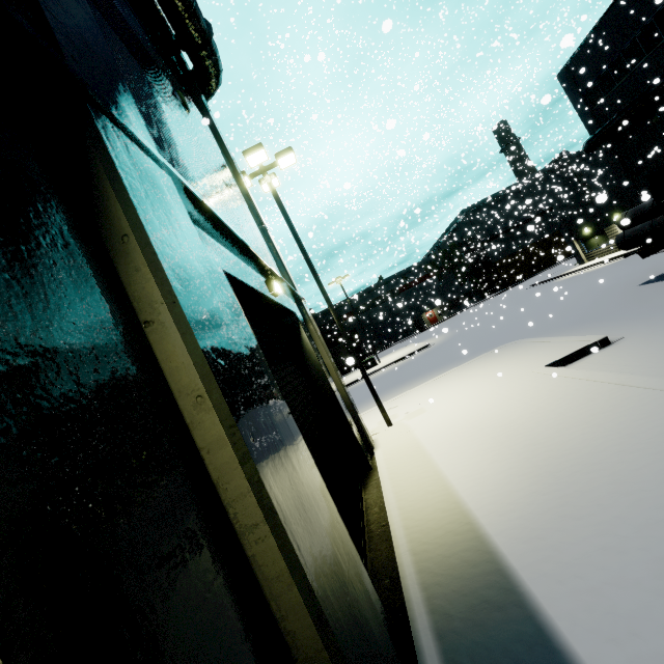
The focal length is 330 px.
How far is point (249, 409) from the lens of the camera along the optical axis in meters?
2.00

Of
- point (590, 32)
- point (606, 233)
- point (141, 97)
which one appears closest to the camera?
point (141, 97)

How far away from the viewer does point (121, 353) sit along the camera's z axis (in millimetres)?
1483

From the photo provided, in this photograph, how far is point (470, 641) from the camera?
305 centimetres

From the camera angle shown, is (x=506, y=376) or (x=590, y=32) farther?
(x=590, y=32)

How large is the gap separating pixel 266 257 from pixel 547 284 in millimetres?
34170

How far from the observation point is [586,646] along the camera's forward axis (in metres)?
2.60

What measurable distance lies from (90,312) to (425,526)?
5262 millimetres

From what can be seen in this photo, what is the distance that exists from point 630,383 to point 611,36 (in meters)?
28.9

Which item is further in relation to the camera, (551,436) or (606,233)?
(606,233)

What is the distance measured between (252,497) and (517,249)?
67.0 m

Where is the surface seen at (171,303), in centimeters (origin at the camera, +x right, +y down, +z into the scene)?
(-85, -15, 175)

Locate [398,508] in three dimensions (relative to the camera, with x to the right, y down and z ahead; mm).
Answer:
(1177, 3112, 5840)

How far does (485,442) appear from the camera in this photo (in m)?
6.67

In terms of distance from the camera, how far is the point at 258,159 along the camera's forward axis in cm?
1079

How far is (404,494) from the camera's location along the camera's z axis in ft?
20.5

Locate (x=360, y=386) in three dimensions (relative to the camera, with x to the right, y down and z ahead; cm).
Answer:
(227, 434, 2645)

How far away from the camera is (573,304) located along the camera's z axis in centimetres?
1741

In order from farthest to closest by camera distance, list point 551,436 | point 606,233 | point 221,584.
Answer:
point 606,233 > point 551,436 > point 221,584

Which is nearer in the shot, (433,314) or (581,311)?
(581,311)

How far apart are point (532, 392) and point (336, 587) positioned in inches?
302

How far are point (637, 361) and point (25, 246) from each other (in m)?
10.3

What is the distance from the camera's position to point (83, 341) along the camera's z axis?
130 centimetres
